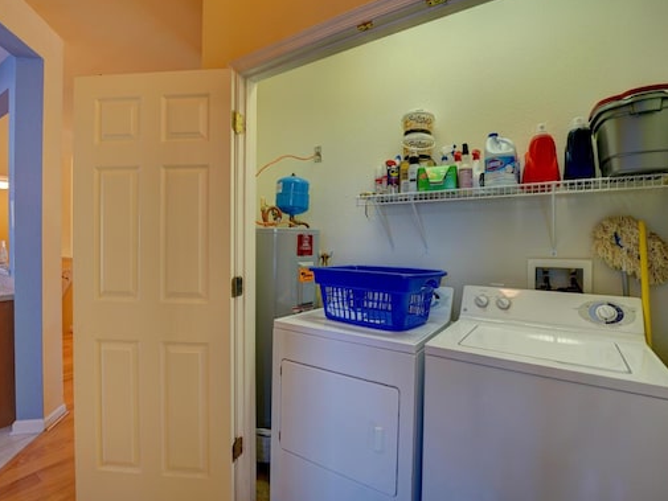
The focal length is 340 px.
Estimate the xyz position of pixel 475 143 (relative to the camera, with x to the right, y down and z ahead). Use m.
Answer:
(0.75, -0.57, 1.83)

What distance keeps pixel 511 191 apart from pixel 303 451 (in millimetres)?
1499

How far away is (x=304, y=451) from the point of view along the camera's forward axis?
59.3 inches

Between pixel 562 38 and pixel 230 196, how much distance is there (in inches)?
66.7

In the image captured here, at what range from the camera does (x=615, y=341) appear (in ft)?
4.36

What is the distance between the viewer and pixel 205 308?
1496 mm

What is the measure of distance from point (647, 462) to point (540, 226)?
101cm

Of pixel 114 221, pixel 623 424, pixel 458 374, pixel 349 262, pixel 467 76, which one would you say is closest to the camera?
pixel 623 424

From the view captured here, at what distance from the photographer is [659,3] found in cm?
141

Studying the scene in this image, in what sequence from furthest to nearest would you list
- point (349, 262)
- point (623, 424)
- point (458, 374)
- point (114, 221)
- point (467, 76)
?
point (349, 262) → point (467, 76) → point (114, 221) → point (458, 374) → point (623, 424)

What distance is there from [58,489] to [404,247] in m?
2.24

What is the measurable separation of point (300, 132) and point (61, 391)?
2.63 m

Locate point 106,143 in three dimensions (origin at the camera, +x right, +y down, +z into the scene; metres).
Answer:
(-1.03, -0.49, 1.51)

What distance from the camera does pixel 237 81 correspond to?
4.94ft

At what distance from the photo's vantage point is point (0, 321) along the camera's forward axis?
2312 millimetres

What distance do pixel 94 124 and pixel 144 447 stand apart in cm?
149

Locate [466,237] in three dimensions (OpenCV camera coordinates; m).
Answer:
(0.71, -0.07, 1.86)

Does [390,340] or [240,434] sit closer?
[390,340]

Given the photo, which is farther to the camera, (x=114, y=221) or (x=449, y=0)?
(x=114, y=221)

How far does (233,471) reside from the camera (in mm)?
1540

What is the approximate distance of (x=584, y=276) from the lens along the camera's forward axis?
1.56 metres

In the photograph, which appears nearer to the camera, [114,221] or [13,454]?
[114,221]

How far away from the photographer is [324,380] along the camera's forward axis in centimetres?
145
